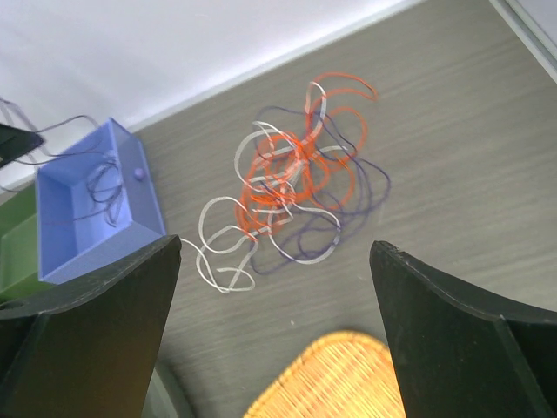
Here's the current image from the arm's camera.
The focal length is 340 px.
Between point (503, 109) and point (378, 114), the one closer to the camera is point (503, 109).
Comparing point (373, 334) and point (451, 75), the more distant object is point (451, 75).
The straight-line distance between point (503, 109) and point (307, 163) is 0.246 metres.
